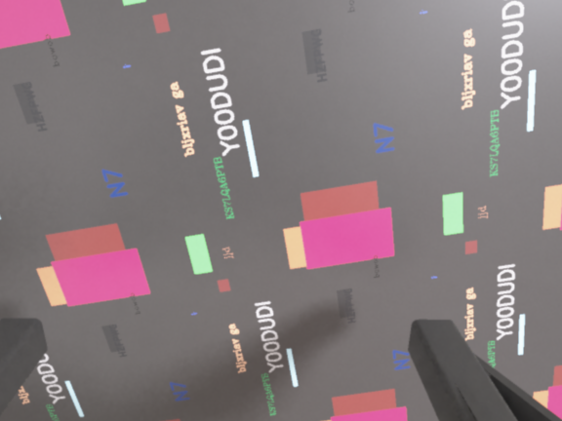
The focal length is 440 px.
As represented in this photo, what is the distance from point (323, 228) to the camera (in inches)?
4.79

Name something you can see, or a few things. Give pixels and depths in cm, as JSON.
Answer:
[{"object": "book", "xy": [266, 199], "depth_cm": 11.8}]

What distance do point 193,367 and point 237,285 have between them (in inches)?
1.30

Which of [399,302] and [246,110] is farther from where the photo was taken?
[399,302]

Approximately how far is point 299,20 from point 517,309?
104mm

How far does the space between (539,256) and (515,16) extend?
6.5cm

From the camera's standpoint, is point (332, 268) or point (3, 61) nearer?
point (3, 61)

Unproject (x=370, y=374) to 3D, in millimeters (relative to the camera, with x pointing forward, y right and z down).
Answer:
(140, 28, 52)

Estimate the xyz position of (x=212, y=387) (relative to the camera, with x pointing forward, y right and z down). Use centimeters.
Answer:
(14.0, -2.2, 5.6)

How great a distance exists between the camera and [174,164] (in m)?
0.114

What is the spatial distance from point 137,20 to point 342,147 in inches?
2.27

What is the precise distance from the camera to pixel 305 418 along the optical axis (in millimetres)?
146

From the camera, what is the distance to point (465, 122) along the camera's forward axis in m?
0.112

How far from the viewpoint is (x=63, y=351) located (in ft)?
0.438

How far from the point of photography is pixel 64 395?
0.139 metres

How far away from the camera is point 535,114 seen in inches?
4.42

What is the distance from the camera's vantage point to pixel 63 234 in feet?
0.393
